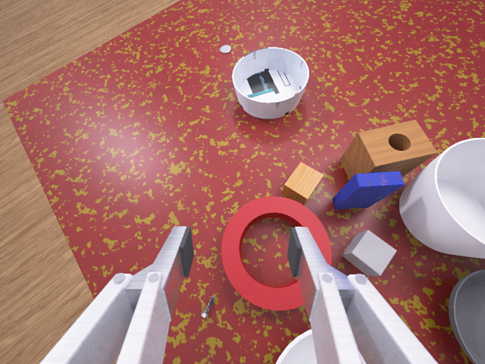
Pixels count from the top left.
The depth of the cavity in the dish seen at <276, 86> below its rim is 3.5 cm.
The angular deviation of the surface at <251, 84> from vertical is 90 degrees.
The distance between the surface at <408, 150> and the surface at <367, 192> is 6.6 cm.
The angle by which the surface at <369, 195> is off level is 90 degrees.
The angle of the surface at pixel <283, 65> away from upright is 8 degrees.
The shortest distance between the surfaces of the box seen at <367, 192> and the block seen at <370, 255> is 3.0 cm.
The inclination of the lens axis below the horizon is 66 degrees.
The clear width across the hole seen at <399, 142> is 2.1 cm.
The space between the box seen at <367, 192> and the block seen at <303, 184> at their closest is 2.3 cm.
